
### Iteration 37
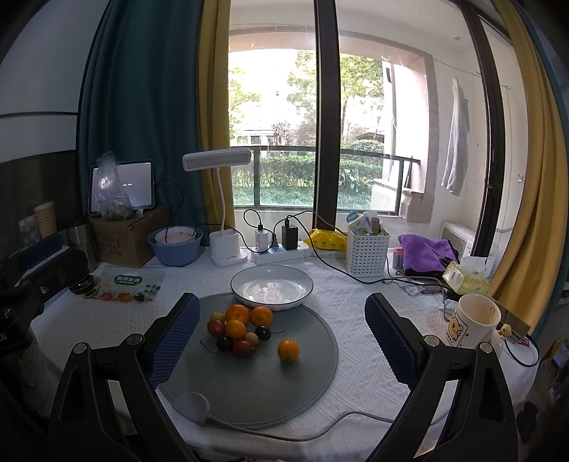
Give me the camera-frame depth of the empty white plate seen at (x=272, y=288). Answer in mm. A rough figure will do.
483 millimetres
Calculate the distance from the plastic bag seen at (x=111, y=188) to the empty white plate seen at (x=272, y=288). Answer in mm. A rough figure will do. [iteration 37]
572 millimetres
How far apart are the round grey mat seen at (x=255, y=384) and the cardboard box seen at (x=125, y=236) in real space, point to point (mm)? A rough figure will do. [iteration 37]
496 millimetres

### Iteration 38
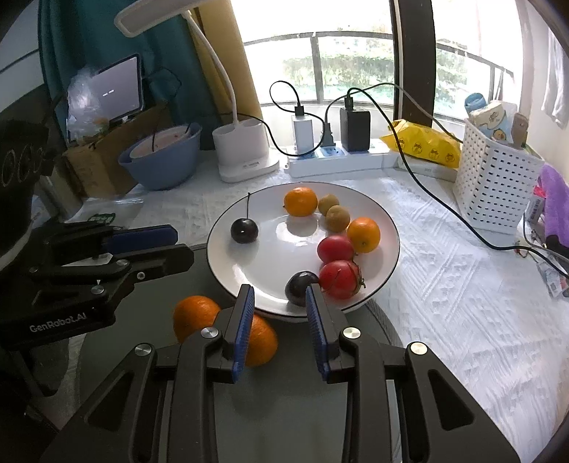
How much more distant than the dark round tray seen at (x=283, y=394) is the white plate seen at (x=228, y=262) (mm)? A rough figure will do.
77 millimetres
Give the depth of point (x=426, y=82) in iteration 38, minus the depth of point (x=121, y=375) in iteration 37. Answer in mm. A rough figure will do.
225 millimetres
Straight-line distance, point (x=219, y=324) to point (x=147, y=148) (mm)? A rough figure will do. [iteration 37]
634 millimetres

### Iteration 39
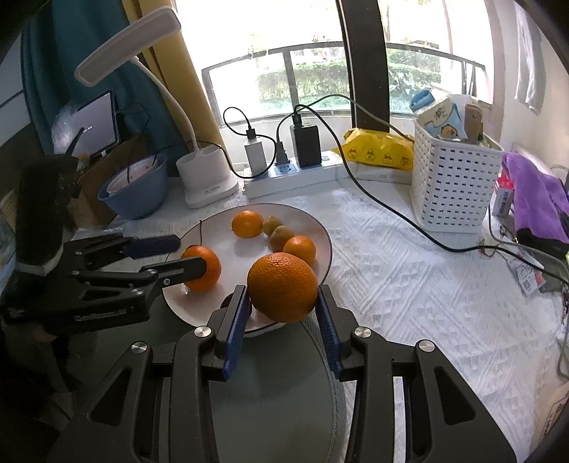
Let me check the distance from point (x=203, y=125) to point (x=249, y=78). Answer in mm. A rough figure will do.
1511 millimetres
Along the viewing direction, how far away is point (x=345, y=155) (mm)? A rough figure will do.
327 millimetres
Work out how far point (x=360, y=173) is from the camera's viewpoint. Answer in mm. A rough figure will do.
323 millimetres

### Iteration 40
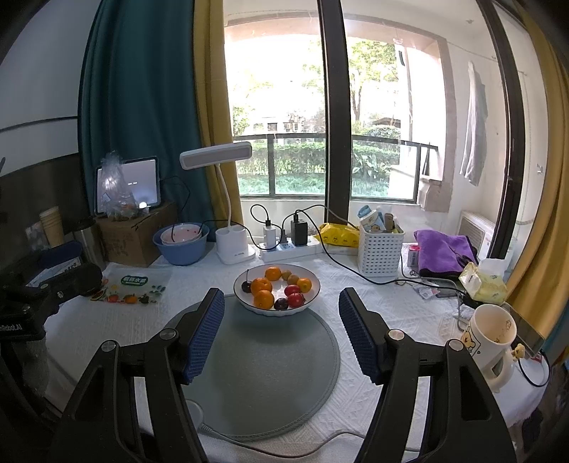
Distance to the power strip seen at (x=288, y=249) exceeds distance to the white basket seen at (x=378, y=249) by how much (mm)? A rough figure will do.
134 millimetres
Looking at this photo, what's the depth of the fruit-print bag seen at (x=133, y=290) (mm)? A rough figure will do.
439 millimetres
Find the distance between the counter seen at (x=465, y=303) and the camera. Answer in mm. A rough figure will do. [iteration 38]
149 millimetres
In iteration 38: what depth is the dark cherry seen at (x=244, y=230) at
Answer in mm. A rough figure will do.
218 millimetres
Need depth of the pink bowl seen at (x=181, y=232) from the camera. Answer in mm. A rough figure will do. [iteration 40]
610 millimetres
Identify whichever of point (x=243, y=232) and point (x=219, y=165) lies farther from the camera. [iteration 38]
point (x=219, y=165)
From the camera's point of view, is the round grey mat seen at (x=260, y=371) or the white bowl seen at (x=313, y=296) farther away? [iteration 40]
the white bowl
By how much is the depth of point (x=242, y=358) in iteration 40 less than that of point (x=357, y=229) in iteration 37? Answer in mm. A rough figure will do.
225 millimetres
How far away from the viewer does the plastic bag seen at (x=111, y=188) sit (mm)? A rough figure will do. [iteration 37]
517 millimetres
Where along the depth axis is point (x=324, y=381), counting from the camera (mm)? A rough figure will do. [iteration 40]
255 millimetres
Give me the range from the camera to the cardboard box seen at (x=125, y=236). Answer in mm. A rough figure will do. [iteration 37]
486 millimetres
